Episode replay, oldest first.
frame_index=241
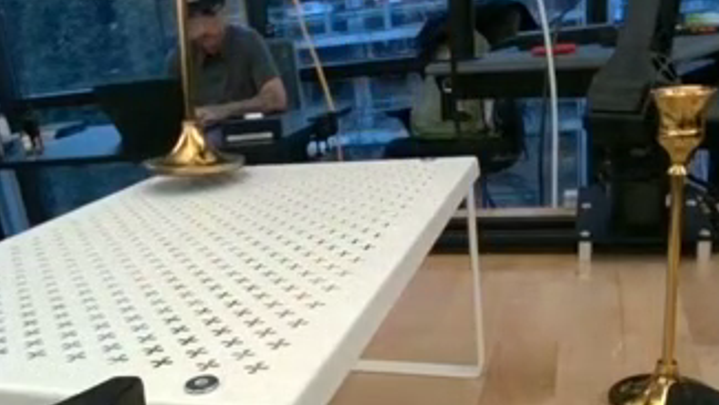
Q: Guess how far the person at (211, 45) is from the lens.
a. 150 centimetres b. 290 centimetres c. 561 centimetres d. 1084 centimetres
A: b. 290 centimetres
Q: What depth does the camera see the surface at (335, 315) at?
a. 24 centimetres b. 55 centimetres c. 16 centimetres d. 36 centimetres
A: a. 24 centimetres
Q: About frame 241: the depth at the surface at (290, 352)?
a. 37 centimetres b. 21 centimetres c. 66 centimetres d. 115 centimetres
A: b. 21 centimetres
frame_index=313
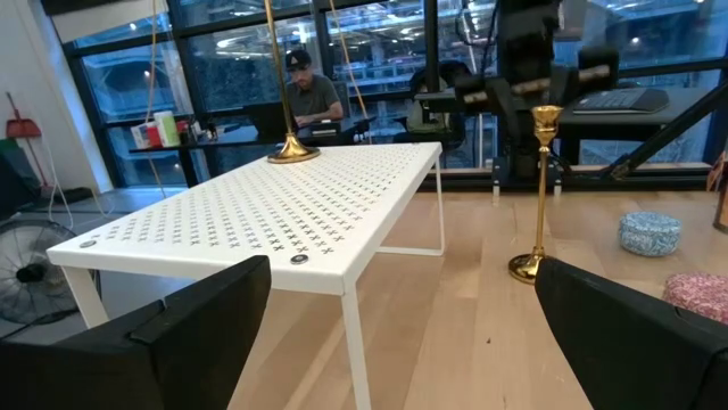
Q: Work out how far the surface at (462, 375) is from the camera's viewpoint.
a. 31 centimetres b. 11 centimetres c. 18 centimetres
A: a. 31 centimetres
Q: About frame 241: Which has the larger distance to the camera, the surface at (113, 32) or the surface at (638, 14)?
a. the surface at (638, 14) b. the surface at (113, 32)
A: b. the surface at (113, 32)
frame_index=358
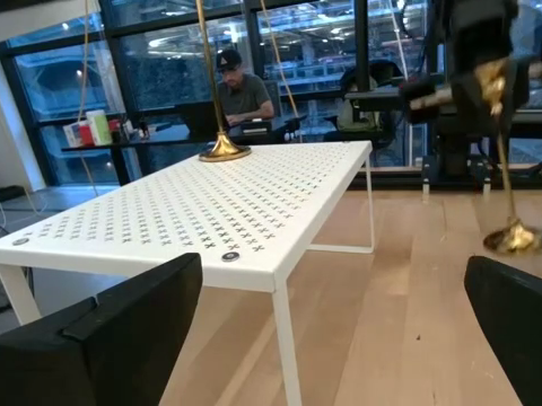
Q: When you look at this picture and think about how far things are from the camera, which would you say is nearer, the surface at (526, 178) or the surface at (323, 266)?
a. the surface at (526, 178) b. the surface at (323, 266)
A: b. the surface at (323, 266)
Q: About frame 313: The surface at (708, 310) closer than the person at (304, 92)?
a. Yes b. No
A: a. Yes
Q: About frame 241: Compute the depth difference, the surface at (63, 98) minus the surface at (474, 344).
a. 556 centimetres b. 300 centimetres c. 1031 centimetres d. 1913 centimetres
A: b. 300 centimetres
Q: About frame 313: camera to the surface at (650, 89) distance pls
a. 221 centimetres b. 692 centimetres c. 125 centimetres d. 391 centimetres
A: c. 125 centimetres
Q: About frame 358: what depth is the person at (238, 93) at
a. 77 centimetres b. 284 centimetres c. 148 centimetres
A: b. 284 centimetres
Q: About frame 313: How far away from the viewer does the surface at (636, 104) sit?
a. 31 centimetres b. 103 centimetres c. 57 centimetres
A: b. 103 centimetres
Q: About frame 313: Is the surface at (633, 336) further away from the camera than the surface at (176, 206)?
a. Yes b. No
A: b. No
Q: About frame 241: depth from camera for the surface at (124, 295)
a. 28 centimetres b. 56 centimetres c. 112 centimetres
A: a. 28 centimetres
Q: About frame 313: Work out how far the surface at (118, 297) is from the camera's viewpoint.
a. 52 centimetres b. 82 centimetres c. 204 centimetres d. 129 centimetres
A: c. 204 centimetres
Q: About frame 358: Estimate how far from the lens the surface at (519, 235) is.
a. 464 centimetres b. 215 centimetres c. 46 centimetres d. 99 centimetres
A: c. 46 centimetres
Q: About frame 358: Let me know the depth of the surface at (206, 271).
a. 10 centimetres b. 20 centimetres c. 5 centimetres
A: b. 20 centimetres
